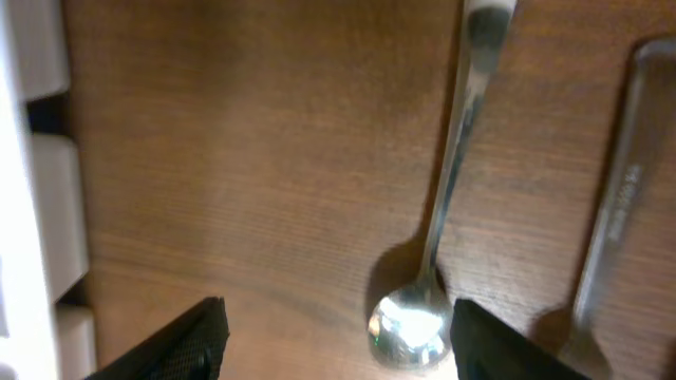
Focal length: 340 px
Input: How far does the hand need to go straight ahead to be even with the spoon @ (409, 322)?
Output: 2.3 in.
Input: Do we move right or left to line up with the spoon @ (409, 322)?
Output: Right.
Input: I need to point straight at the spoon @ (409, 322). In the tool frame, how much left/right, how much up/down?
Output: Right: 1.5 in, down: 2.5 in.
